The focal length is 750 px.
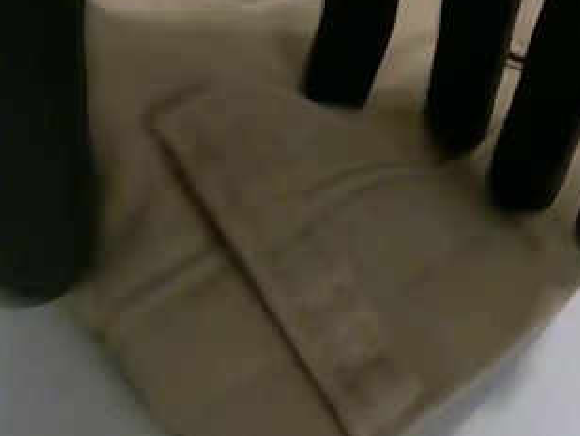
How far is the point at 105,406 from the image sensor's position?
115mm

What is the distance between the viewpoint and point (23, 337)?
0.117m

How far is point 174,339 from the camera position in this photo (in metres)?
0.124

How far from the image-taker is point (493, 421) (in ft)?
0.498

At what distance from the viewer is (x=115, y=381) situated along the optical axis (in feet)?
0.390

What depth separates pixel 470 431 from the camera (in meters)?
0.147

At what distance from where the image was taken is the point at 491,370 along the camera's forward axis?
16.0 cm

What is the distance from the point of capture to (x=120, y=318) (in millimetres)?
123

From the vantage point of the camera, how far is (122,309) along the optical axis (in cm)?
12.4

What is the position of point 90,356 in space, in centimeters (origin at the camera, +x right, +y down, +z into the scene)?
(-3.1, 2.2, 12.0)
